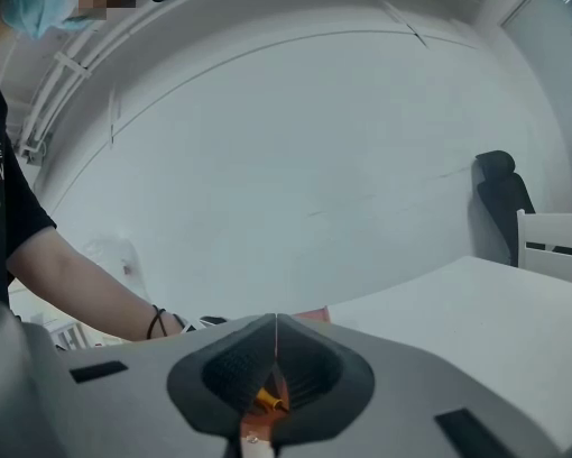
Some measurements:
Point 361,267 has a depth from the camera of 73 centimeters.
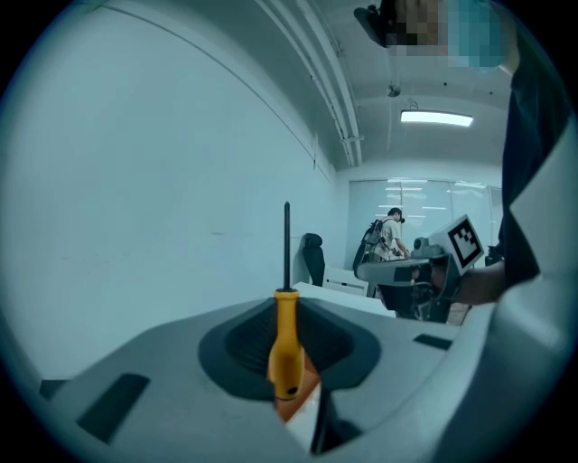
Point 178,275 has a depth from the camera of 49 centimeters.
